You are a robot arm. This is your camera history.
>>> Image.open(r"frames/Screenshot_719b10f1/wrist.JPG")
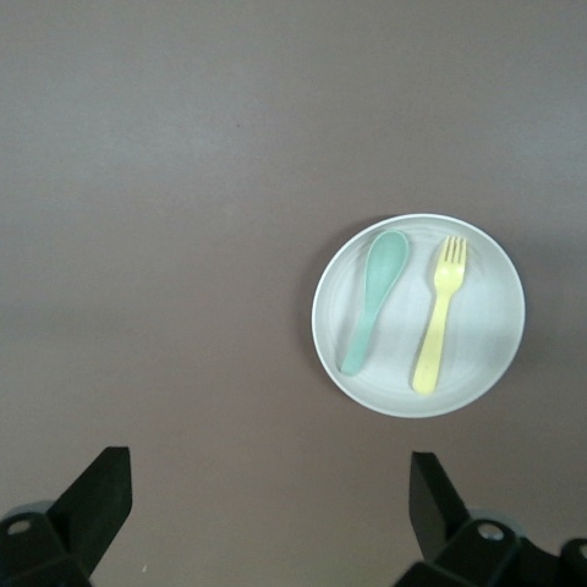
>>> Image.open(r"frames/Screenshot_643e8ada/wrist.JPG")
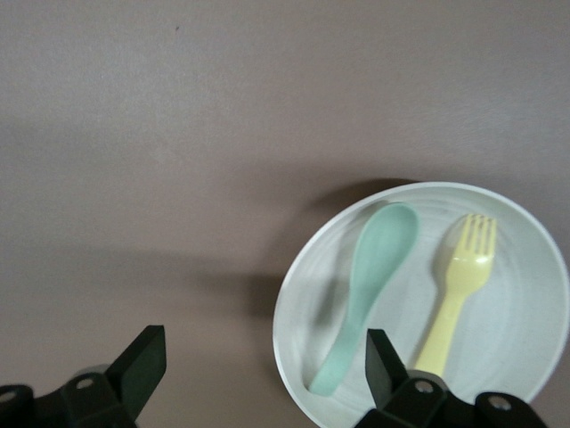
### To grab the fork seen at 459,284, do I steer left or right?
Right.

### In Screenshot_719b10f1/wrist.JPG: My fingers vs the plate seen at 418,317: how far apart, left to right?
126mm right.

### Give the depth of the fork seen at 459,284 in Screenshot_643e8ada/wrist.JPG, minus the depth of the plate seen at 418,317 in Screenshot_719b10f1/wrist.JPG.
-234mm.

